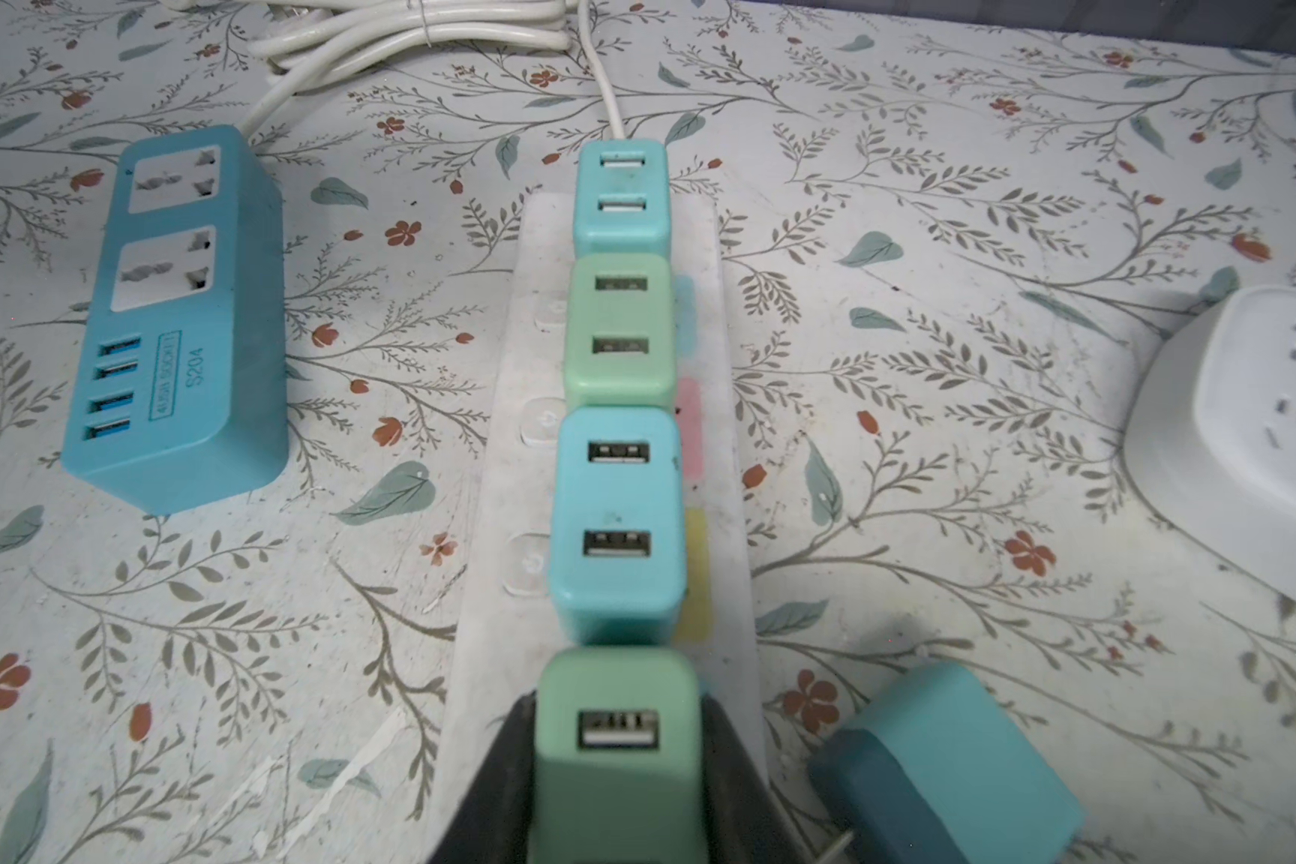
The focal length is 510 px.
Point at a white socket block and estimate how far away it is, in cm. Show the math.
Pixel: (163, 267)
Edge pixels: (115, 279), (215, 256)
Apparent size = √((215 − 115)² + (279 − 256)²) = 103 px
Physical size ≈ 3.6 cm
Distance from the camera = focal length × physical size / apparent size = 510 × 3.6 / 103 = 17.8 cm
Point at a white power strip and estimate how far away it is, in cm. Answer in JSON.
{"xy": [508, 632], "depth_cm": 13.0}
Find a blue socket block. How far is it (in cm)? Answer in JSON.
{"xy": [178, 401], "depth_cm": 16.1}
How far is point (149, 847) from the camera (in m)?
0.135
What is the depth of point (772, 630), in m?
0.159
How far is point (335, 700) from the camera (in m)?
0.150
